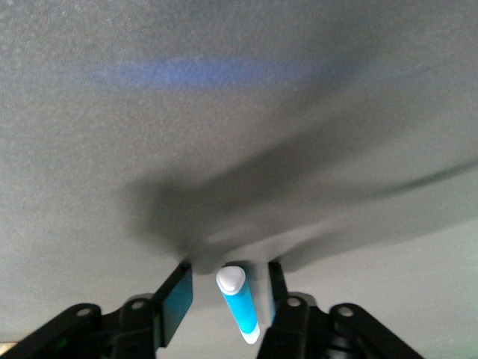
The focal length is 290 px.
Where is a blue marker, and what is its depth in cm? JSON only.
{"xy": [231, 280], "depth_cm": 14.2}
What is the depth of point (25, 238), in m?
0.121
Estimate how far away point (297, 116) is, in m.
0.079
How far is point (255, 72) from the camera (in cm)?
6.9
